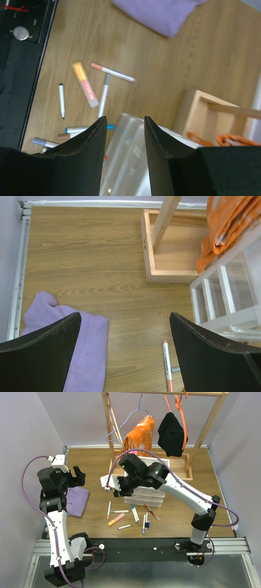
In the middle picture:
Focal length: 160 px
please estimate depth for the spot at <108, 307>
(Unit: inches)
17.1 in
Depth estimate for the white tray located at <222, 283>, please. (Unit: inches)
13.6 in
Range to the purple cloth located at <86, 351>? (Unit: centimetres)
35.6 cm
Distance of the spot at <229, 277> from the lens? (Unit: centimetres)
34.2 cm
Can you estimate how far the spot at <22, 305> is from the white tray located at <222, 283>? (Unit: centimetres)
48.6 cm
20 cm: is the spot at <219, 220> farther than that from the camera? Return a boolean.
true
